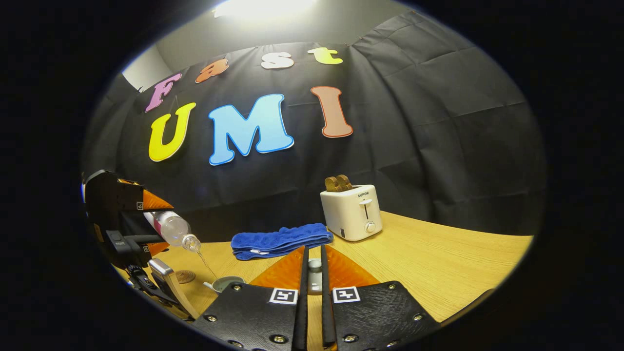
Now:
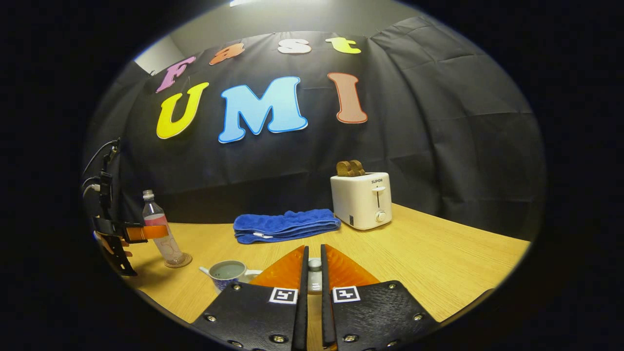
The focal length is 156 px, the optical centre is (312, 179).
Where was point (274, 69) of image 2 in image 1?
[259, 86]
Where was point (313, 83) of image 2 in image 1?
[297, 99]
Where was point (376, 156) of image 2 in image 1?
[363, 167]
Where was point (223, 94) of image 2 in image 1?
[210, 115]
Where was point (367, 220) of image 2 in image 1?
[357, 232]
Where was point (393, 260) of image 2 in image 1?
[383, 269]
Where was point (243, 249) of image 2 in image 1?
[241, 265]
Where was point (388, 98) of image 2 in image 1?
[372, 108]
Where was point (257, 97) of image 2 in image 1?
[243, 117]
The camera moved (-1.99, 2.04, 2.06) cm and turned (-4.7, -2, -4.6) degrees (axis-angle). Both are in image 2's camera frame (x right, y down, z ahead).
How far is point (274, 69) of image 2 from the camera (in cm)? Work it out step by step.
Same point in image 1: (259, 86)
Lens distortion: too large to triangulate
Depth by eye ≈ 61.7 cm
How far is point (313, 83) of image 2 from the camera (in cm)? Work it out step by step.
Same point in image 1: (297, 99)
Lens distortion: too large to triangulate
Depth by eye ≈ 63.5 cm
